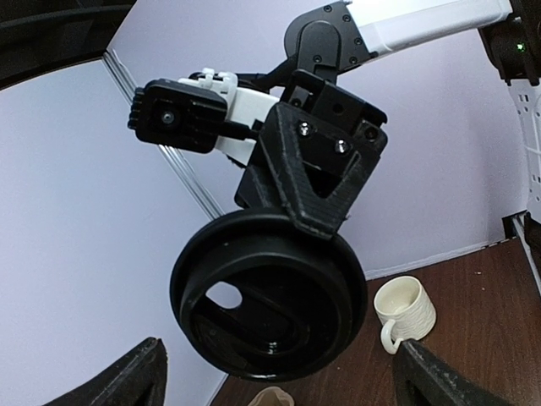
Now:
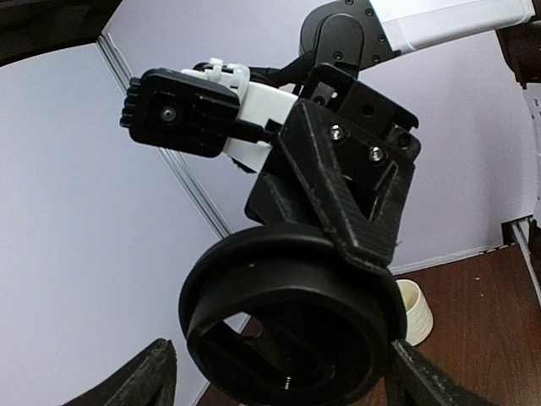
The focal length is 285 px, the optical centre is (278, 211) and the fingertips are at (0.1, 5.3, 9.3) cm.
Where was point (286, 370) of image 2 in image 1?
[267, 336]
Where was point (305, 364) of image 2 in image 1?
[283, 327]
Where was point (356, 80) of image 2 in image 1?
[327, 83]
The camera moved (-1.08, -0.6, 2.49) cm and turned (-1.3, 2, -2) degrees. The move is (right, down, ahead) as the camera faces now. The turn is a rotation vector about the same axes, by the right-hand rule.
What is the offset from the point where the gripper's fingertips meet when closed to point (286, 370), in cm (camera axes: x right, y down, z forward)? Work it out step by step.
Same point in image 1: (267, 336)
Lens distortion: too large to triangulate
Estimated depth: about 9.0 cm
Right of the camera: about 0.3 cm
Down from the camera: about 5.6 cm
Offset = (right, down, depth) - fingertips = (0.3, 5.6, 9.0) - (0.1, 5.3, 9.3) = (0.2, 0.3, -0.3) cm
If I closed now, would that point be between the fingertips? yes
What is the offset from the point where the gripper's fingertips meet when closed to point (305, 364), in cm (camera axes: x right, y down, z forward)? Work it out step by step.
Same point in image 1: (283, 327)
Lens distortion: too large to triangulate
Estimated depth: about 8.9 cm
Right of the camera: about 0.9 cm
Down from the camera: about 5.3 cm
Offset = (right, down, depth) - fingertips = (0.9, 5.3, 8.9) - (0.1, 5.3, 9.3) = (0.8, 0.0, -0.4) cm
If I closed now, would that point be between the fingertips? yes
